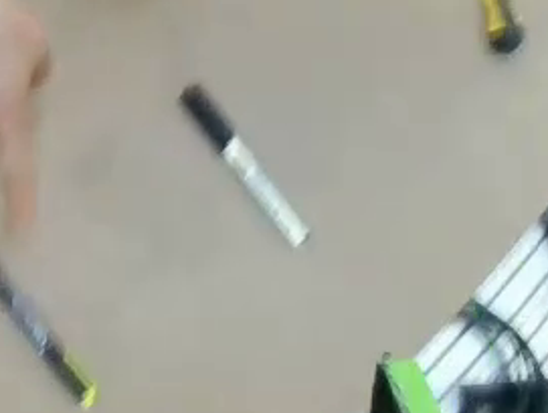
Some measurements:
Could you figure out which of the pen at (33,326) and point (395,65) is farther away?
point (395,65)
